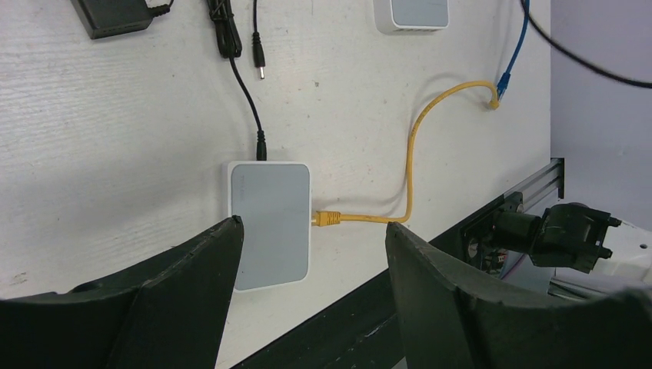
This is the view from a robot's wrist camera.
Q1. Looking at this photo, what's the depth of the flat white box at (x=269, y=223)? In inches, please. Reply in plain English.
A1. Along the camera's viewing axis, the flat white box at (x=269, y=223) is 10.4 in out.

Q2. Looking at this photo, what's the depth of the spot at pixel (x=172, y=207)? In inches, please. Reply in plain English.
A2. Along the camera's viewing axis, the spot at pixel (x=172, y=207) is 9.6 in out.

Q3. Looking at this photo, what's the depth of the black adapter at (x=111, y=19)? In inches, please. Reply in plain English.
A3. Along the camera's viewing axis, the black adapter at (x=111, y=19) is 7.5 in out.

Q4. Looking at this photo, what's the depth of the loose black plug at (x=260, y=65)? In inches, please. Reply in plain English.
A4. Along the camera's viewing axis, the loose black plug at (x=260, y=65) is 10.6 in out.

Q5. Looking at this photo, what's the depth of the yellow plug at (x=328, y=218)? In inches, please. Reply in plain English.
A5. Along the camera's viewing axis, the yellow plug at (x=328, y=218) is 11.8 in out.

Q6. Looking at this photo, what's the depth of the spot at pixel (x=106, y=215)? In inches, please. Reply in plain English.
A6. Along the camera's viewing axis, the spot at pixel (x=106, y=215) is 8.6 in out.

